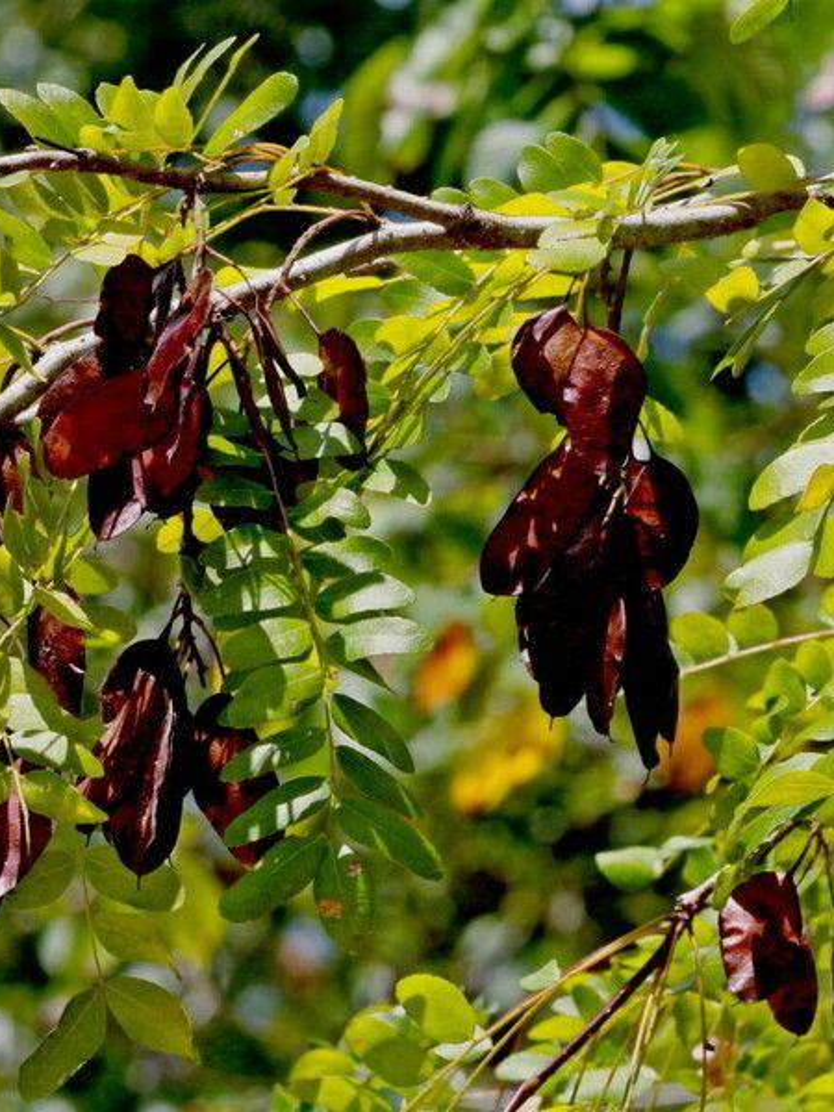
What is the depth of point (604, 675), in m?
1.392
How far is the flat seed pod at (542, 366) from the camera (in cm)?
141.7
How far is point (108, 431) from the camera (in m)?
1.399
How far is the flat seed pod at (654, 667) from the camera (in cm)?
139.6
